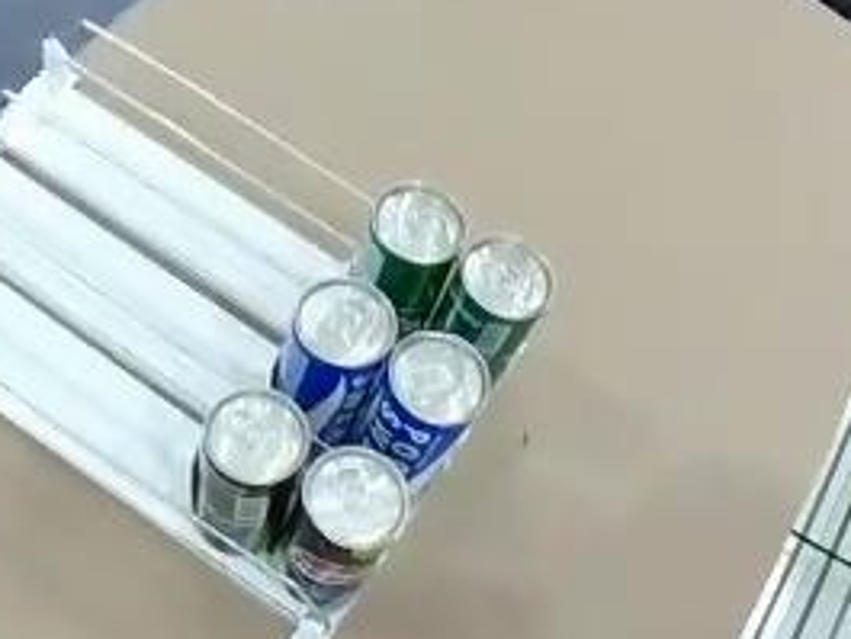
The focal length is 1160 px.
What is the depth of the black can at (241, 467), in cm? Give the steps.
Actual span ~ 4.8 cm
Opposite edges: (198, 456), (294, 482)
Apparent span = sqrt((294 - 198)**2 + (482 - 456)**2) = 99 px
Depth = focal length * actual span / apparent span = 1160 * 4.8 / 99 = 56.2 cm
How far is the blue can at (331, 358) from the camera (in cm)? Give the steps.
Actual span ~ 5.0 cm
Opposite edges: (286, 340), (378, 378)
Apparent span = sqrt((378 - 286)**2 + (378 - 340)**2) = 100 px
Depth = focal length * actual span / apparent span = 1160 * 5.0 / 100 = 58.0 cm
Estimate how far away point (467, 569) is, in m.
0.681
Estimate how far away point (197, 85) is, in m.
0.795
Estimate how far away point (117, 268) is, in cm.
71.7
